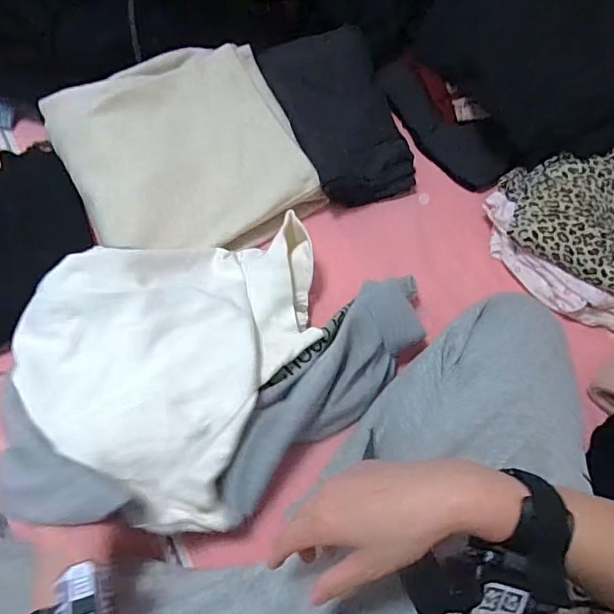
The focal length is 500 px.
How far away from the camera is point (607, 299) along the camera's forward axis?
62.4 centimetres

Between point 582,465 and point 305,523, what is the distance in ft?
0.967

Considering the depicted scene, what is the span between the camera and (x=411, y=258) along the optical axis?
0.701m

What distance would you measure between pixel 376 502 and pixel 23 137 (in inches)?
29.77

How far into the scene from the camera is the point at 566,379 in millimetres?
507

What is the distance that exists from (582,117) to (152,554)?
0.776 m

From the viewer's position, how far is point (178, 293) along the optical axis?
572 mm

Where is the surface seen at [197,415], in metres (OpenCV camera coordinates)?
(-0.110, 0.110, 0.506)

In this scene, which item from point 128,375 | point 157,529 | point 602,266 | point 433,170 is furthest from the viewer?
point 433,170

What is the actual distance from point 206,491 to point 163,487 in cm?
4.4

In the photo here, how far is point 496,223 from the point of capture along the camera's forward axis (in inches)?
27.06

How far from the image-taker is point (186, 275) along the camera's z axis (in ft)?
1.950

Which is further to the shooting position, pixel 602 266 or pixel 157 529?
pixel 602 266

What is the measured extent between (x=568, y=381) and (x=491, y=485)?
0.249 meters

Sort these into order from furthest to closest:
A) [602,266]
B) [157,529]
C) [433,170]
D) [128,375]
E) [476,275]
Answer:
[433,170]
[476,275]
[602,266]
[128,375]
[157,529]

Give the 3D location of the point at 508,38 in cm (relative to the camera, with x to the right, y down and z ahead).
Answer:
(27.8, -37.1, 69.2)

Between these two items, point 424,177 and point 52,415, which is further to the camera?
point 424,177

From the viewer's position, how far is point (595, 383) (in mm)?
600

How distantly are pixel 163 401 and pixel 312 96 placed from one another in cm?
44.9

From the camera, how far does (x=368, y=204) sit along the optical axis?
28.75 inches

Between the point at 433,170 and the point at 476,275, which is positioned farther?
the point at 433,170

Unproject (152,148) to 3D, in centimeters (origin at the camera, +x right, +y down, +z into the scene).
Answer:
(-20.6, -21.2, 67.0)

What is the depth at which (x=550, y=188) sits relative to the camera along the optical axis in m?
0.674
